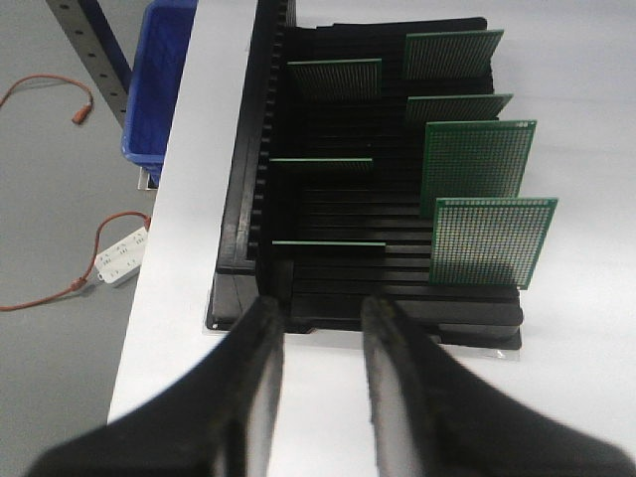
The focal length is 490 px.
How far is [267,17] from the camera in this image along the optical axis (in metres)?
0.324

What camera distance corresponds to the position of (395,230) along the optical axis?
33.0 centimetres

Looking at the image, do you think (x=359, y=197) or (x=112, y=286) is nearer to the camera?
(x=359, y=197)

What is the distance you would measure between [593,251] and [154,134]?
0.802 metres

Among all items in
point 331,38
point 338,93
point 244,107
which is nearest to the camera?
point 244,107

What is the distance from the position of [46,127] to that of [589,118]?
1.338 m

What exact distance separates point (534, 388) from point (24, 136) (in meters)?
1.400

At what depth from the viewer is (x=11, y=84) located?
4.555 ft

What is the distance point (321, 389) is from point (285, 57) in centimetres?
21.8

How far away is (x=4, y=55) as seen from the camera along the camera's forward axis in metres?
1.440

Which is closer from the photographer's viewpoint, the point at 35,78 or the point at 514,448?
the point at 514,448

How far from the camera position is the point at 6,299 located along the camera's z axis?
3.643ft

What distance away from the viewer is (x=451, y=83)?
0.376 m

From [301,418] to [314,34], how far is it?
30.1cm

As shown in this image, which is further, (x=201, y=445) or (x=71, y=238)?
(x=71, y=238)

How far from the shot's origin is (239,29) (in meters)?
0.442

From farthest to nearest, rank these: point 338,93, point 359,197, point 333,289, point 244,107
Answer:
point 338,93
point 359,197
point 333,289
point 244,107

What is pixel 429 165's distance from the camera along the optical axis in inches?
11.74

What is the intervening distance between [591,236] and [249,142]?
10.07 inches

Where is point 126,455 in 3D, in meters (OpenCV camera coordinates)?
(-0.022, 0.027, 0.056)

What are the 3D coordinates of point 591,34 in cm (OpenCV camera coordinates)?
(24.5, -16.4, 44.1)

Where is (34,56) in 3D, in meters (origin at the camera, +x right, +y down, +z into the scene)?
(-0.831, -0.469, 1.436)

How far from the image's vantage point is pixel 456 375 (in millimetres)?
81
